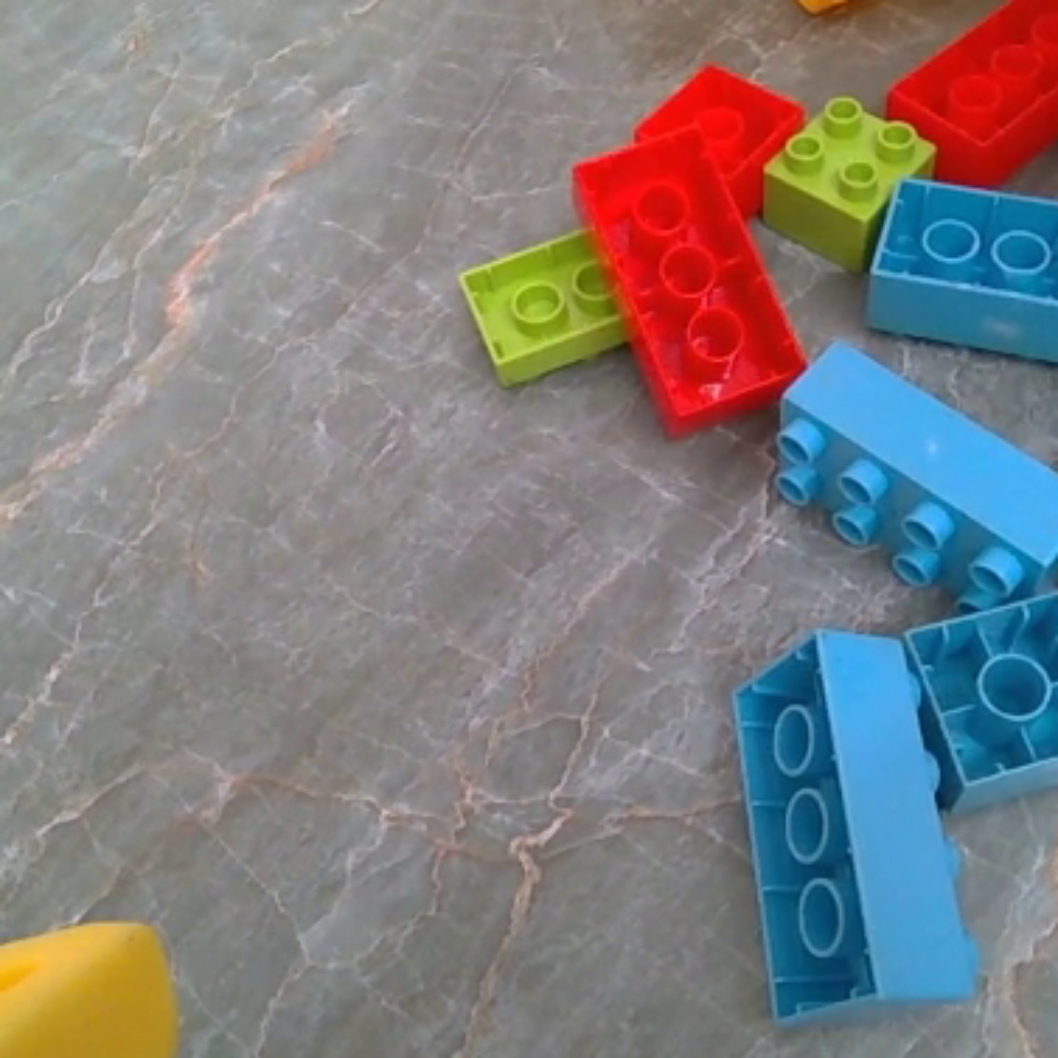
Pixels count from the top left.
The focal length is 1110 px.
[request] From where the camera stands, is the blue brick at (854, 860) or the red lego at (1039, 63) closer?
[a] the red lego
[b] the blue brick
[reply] [b]
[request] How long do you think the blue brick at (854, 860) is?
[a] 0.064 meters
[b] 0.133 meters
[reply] [a]
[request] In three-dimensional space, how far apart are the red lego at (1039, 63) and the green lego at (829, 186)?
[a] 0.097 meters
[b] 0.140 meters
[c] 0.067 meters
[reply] [c]
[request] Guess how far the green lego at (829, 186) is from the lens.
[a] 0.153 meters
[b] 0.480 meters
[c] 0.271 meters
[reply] [c]
